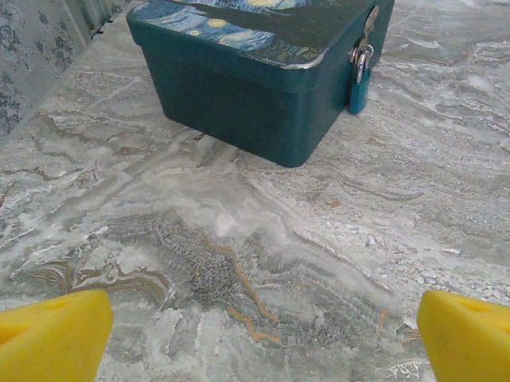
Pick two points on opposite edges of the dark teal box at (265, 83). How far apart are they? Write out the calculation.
True size: about 15.0 cm
Edge pixels: (154, 83), (368, 83)
Size in pixels = 368 - 154 = 214 px
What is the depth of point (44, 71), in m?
0.345
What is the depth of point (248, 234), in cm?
17.6
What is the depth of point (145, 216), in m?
0.187
